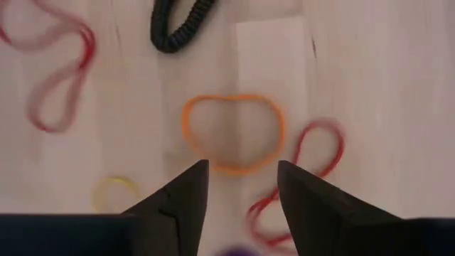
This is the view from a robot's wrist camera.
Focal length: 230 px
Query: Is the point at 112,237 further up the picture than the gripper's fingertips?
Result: No.
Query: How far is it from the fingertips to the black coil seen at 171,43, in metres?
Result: 0.091 m.
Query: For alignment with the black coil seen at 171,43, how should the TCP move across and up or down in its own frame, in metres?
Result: Left: 0.044 m / up: 0.056 m.
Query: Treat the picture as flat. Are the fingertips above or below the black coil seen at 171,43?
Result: Below.
